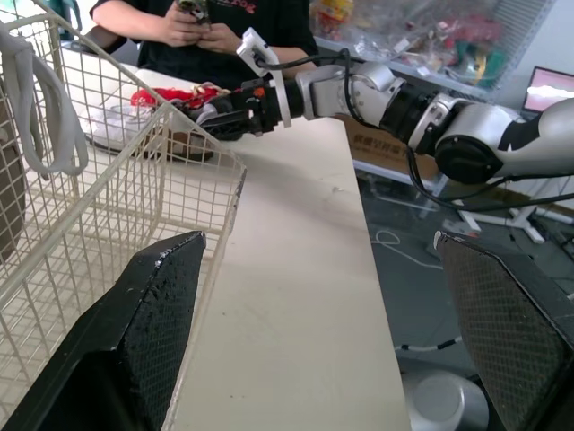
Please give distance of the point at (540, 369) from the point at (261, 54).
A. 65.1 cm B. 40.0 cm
B
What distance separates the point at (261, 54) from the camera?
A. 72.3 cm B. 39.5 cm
B
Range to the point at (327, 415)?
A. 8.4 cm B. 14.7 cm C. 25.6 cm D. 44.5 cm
C
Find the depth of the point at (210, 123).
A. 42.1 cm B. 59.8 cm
A
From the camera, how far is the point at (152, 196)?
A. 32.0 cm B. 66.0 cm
A
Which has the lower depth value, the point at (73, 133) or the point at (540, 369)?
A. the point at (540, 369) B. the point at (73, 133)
A
